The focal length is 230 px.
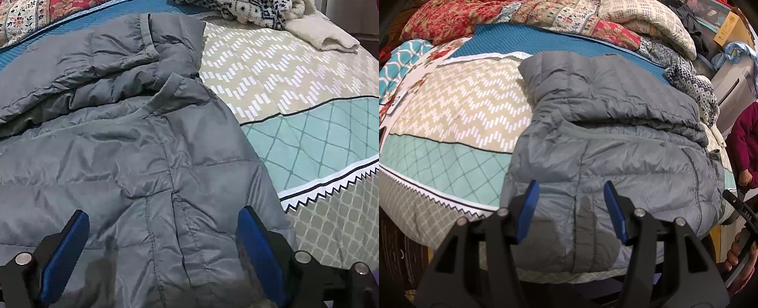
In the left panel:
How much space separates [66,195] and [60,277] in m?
0.09

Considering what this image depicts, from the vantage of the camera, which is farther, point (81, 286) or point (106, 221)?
point (106, 221)

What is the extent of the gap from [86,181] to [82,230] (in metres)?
0.07

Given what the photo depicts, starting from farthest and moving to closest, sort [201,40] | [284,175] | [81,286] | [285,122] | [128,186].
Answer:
[201,40] → [285,122] → [284,175] → [128,186] → [81,286]

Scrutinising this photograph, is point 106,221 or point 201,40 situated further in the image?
point 201,40

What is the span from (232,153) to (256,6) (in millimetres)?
308

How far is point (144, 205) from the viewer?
150 mm

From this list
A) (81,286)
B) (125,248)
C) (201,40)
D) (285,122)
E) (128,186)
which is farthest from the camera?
(201,40)

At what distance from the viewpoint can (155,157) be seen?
171 mm

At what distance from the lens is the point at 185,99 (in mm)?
183

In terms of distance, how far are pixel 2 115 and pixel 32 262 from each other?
23.8 centimetres

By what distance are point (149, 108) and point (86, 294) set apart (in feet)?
0.51

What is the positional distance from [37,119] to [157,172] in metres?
0.18

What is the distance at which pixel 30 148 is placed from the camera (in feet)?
0.54

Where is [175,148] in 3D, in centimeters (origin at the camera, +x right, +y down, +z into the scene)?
(-1.1, -0.4, 17.4)

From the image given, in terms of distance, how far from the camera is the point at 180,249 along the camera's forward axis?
0.13 m

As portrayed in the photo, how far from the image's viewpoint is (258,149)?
0.20 meters

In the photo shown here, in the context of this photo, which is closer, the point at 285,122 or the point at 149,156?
the point at 149,156

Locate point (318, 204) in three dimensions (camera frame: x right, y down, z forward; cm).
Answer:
(10.7, 4.0, 16.4)

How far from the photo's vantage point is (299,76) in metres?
0.26

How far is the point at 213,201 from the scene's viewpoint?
0.473ft

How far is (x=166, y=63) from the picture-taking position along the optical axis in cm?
23.0

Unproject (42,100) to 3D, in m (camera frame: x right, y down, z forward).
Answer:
(-0.165, -0.061, 0.215)
